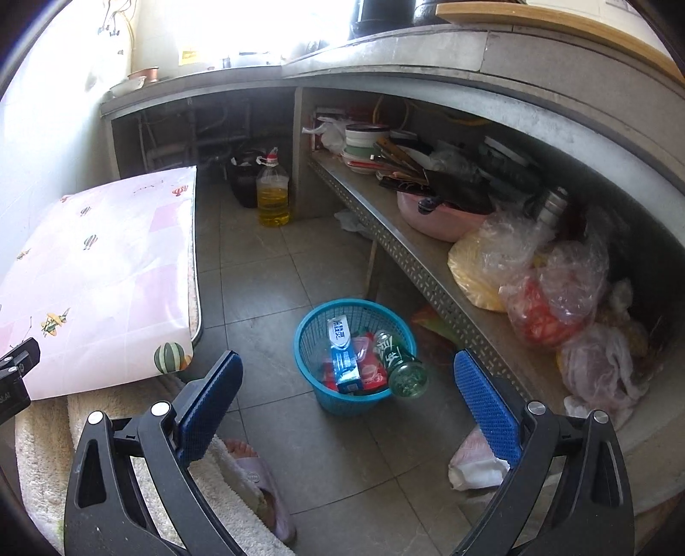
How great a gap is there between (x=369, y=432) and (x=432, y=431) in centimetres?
15.2

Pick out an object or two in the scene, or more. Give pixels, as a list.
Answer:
- round blue plastic mesh basket [355,355]
- green glass bottle [400,364]

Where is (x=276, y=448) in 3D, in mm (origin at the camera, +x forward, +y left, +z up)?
(473, 162, -364)

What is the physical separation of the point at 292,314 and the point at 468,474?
25.53 inches

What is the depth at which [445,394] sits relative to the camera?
610mm

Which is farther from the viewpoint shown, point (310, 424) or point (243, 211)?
point (243, 211)

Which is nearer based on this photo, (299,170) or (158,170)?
(299,170)

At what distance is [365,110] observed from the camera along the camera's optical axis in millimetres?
1004

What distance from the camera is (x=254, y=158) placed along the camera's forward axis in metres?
1.19

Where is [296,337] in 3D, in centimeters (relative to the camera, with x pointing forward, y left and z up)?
(48.6, 10.2, -10.8)

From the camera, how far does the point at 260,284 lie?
872 millimetres

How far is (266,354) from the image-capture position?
26.02 inches

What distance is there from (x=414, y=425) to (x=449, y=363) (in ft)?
0.73

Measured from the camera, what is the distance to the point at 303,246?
107.6 centimetres

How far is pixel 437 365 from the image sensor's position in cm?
68.0

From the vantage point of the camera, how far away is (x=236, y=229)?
1137 millimetres

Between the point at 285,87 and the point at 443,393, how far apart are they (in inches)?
64.50

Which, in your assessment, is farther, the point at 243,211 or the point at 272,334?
the point at 243,211
